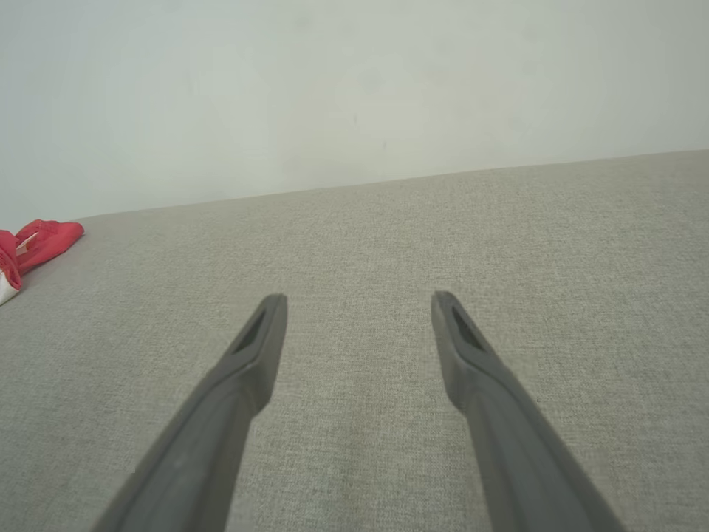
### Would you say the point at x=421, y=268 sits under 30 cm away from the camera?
Yep

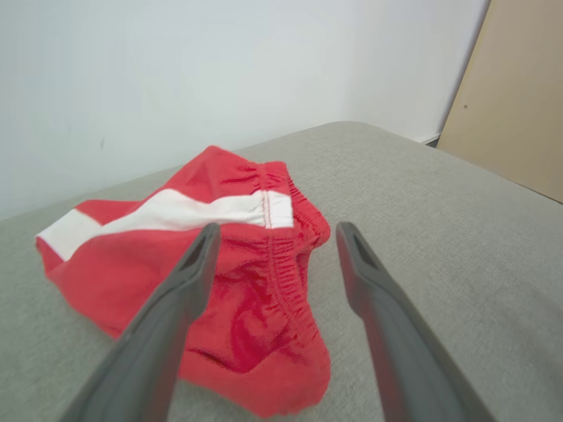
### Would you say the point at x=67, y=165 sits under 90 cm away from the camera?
Yep

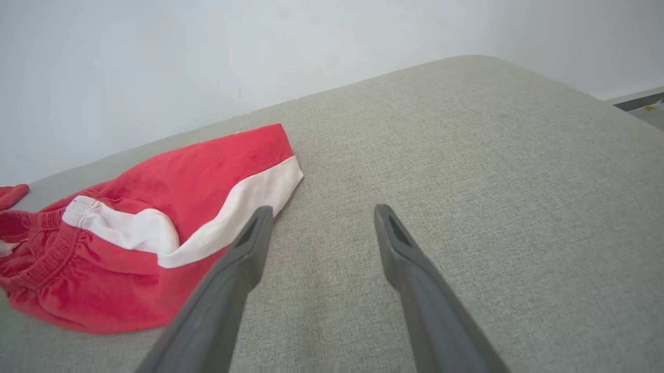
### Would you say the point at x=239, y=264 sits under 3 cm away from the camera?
Nope

